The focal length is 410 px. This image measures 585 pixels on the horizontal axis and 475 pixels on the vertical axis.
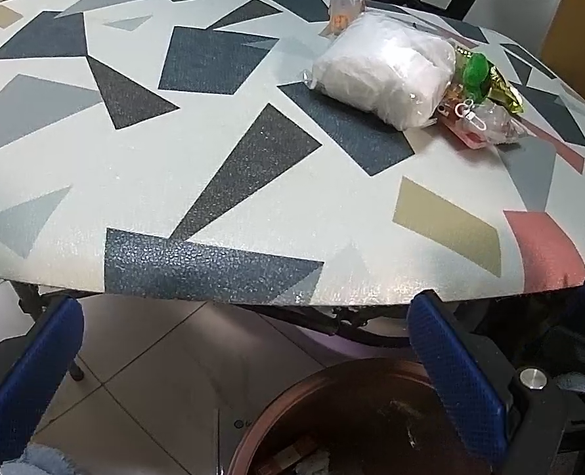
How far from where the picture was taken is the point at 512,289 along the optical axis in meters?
0.252

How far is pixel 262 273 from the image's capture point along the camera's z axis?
0.706 ft

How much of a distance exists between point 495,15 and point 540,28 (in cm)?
17.4

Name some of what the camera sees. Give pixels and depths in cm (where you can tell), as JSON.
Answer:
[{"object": "pink-clear packet", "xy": [482, 130]}, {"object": "white plastic bag", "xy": [383, 70], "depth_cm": 29.1}, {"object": "patterned table", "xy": [49, 110], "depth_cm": 25.7}, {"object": "brown round bin", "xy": [383, 388], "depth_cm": 38.5}]

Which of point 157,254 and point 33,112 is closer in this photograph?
point 157,254

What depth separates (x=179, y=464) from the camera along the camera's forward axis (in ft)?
1.797

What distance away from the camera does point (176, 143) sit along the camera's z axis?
10.35 inches

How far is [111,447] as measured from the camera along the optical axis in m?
0.534

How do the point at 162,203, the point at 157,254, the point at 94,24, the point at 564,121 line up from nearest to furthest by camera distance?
the point at 157,254
the point at 162,203
the point at 94,24
the point at 564,121

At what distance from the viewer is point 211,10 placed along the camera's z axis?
44.3cm

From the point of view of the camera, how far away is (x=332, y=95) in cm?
32.3

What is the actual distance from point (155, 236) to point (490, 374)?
7.07 inches

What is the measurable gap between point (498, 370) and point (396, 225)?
179 millimetres

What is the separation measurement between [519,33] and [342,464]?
1.373 metres

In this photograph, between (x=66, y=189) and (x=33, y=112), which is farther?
(x=33, y=112)

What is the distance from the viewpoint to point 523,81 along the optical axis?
0.506 meters

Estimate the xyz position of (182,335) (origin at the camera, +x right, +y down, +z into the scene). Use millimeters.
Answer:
(-191, 180, 692)

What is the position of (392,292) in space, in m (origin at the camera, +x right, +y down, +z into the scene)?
(0.058, 0.033, 0.229)
